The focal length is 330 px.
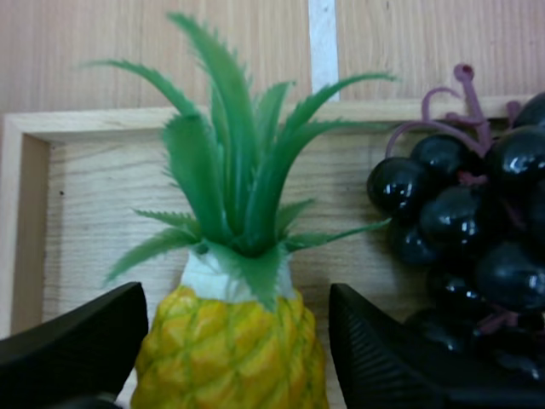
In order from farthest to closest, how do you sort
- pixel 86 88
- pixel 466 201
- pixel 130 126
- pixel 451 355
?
pixel 86 88 → pixel 130 126 → pixel 466 201 → pixel 451 355

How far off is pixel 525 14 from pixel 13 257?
23.5 cm

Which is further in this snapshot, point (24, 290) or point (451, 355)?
point (24, 290)

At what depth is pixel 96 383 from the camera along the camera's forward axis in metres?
0.085

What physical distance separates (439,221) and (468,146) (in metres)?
0.032

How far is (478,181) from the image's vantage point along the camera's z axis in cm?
10.2

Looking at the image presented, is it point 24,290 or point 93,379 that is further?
point 24,290

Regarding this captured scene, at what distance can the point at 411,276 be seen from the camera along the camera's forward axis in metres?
0.130

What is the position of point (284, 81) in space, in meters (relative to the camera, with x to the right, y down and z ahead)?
(0.004, -0.057, 0.148)

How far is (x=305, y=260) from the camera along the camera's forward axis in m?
0.133

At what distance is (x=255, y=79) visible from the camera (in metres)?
0.150

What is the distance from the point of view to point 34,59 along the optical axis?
6.31 inches

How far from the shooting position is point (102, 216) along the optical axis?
0.465 feet

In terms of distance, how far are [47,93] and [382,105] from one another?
0.156 metres

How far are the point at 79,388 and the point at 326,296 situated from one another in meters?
0.086

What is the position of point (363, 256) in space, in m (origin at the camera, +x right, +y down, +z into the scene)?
(0.035, 0.019, 0.132)

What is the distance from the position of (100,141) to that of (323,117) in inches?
3.76

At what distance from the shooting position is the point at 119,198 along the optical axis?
0.142 m

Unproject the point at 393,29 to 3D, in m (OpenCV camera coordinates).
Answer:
(0.052, -0.080, 0.146)

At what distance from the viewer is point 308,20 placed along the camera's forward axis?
15.0cm

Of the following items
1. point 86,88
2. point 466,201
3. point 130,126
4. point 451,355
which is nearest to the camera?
point 451,355

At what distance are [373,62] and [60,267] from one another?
16.4cm

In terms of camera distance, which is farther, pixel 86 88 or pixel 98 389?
pixel 86 88
